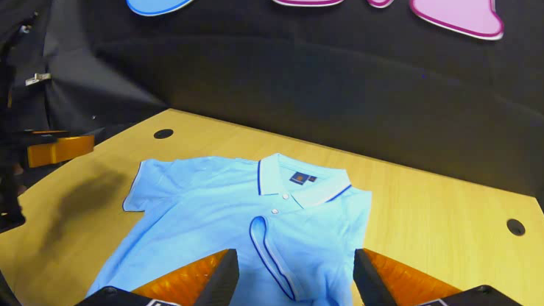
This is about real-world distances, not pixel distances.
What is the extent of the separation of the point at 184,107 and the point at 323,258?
606mm

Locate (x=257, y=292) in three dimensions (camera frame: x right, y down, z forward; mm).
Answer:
(-22, 185, 233)

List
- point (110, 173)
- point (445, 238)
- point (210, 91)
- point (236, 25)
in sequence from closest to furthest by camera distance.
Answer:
point (445, 238), point (236, 25), point (110, 173), point (210, 91)

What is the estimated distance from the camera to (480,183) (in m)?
0.38

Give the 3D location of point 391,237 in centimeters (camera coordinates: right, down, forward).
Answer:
(17.6, 14.6, 30.0)

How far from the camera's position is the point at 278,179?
42.2 cm

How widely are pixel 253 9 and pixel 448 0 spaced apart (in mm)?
310

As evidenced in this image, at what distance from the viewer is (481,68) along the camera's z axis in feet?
0.75

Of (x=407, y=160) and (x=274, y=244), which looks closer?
(x=274, y=244)

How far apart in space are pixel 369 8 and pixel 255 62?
0.24 meters

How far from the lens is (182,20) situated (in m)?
0.40

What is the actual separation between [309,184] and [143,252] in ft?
0.99

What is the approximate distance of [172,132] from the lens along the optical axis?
0.60 meters

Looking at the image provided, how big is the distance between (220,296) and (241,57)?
0.44 metres

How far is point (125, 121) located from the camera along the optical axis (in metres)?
0.74

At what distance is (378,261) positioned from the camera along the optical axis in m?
0.12

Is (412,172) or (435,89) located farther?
(412,172)

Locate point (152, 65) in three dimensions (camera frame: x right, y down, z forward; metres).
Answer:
(-0.346, -0.275, 0.568)

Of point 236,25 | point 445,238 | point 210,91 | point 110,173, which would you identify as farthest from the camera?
point 210,91

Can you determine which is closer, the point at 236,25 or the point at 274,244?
the point at 274,244

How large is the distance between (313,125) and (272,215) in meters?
0.25

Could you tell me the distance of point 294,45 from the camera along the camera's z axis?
0.36m

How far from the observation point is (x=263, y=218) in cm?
32.5
